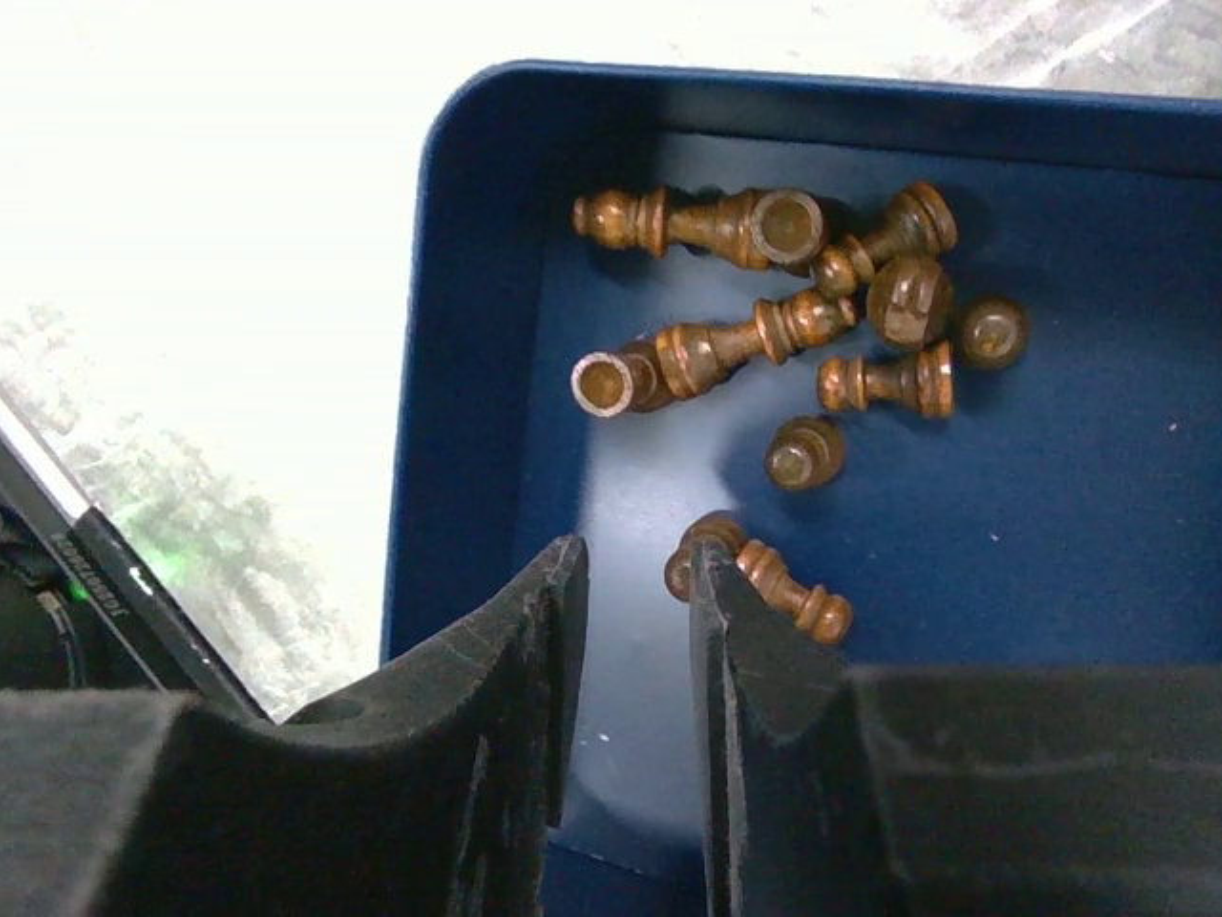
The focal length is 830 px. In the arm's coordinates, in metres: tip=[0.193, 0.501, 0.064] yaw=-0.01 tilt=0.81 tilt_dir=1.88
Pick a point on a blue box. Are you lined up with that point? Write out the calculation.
Blue box: at (1180, 497)
Spot straight below the gripper: (711, 511)
Gap right in the picture ~ 0.098 m
Gap up in the picture ~ 0.009 m
Picture right, in the arm's axes = (cos(yaw), sin(yaw)) = (cos(-0.01), sin(-0.01)) = (1.000, -0.010)
Picture up, in the arm's axes = (-sin(yaw), cos(yaw)) = (0.010, 1.000)
Move = gap right * picture right + gap up * picture up = 0.098 * (1.000, -0.010) + 0.009 * (0.010, 1.000) = (0.098, 0.008) m
Target = tip + move = (0.193, 0.501) + (0.098, 0.008) = (0.291, 0.509) m
Length of the move = sqrt(0.098**2 + 0.008**2) = 0.098 m
Lined up (within 0.02 m)? 0.098 >= 0.02, so no
